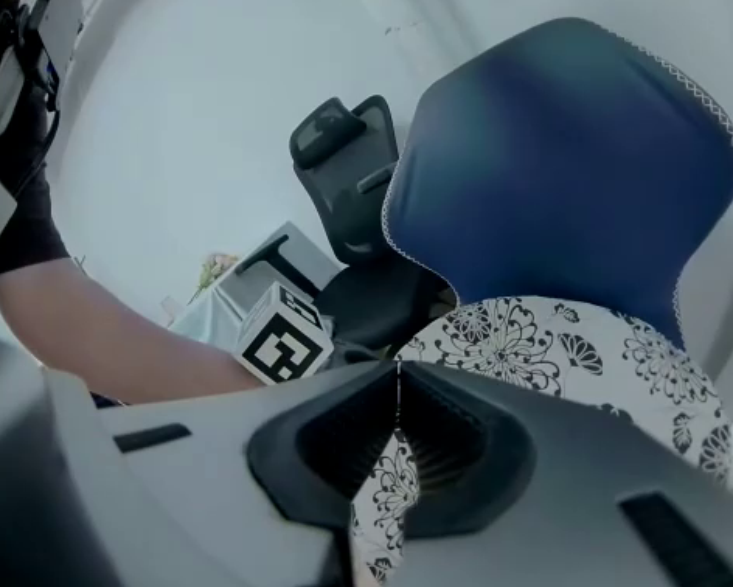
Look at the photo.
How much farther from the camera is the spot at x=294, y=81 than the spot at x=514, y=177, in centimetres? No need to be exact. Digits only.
56
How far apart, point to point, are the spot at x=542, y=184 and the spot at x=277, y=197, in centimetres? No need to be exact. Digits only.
120
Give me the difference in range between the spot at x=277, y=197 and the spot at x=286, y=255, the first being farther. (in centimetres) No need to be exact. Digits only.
19
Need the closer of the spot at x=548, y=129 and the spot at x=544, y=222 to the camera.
spot at x=548, y=129
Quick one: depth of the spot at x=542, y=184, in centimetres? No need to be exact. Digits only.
21
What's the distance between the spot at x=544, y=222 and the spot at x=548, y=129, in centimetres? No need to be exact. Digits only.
12
